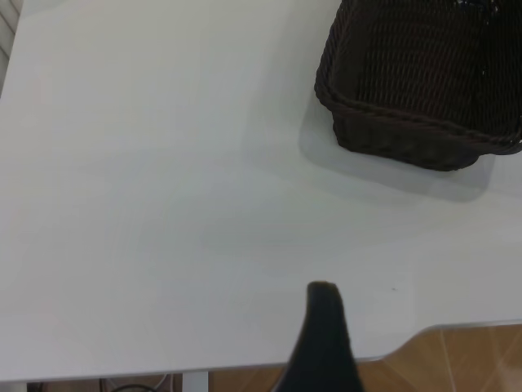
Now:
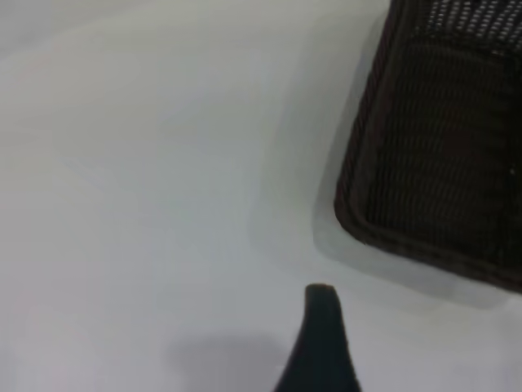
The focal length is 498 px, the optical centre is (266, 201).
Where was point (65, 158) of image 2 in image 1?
[77, 92]
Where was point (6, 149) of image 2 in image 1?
[25, 86]
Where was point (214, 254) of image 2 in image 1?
[210, 166]
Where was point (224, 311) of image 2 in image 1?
[219, 213]
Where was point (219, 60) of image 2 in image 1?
[217, 16]
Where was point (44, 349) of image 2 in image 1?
[50, 246]
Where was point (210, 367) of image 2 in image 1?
[205, 260]
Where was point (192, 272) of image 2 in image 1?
[190, 181]
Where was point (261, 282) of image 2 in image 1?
[253, 188]
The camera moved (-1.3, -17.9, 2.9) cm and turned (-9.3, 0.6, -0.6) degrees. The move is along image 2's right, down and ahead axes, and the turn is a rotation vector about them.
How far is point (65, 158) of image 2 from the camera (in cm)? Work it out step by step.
In image 1: (77, 92)
Lens distortion: small
Corrected for the turn = (77, 92) rotated by (9.3, -0.6, 0.6) degrees = (63, 1)
Parallax in y = 1 - 158 = -157 px
Pixels from centre = 1 - 201 = -200 px
Depth = (focal length * move down - pixels from centre * move ahead) / parallax = (498 * (-17.9) - (-200) * 2.9) / (-157) = (-8914.2 - (-580)) / (-157) = -8334.2 / (-157) = 53.1 cm
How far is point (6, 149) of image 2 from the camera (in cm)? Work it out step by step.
In image 1: (25, 86)
Lens distortion: small
Corrected for the turn = (25, 86) rotated by (9.3, -0.6, 0.6) degrees = (7, -7)
Parallax in y = -7 - 149 = -156 px
Pixels from centre = -7 - 201 = -208 px
Depth = (focal length * move down - pixels from centre * move ahead) / parallax = (498 * (-17.9) - (-208) * 2.9) / (-156) = (-8914.2 - (-603.2)) / (-156) = -8311 / (-156) = 53.3 cm
